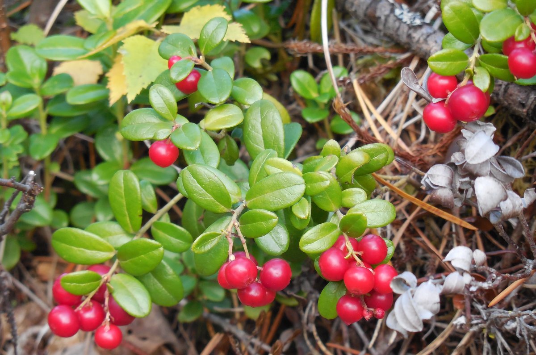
In the depth comparison of the point at (255, 297) and the point at (85, 215), the closer one is the point at (255, 297).
In the depth comparison of the yellow leaf at (201, 18) and the berry cluster at (360, 277), the closer one is the berry cluster.
In the depth comparison of the red berry at (468, 103) and the brown pine needle at (425, 205), the closer one is the red berry.
In the depth comparison of the point at (226, 152) and the point at (38, 282), the closer one is the point at (226, 152).
The estimated distance from the yellow leaf at (201, 18) to the red berry at (468, 103) is 8 cm.
The brown pine needle at (425, 205) and the berry cluster at (360, 277) are 4 cm apart.
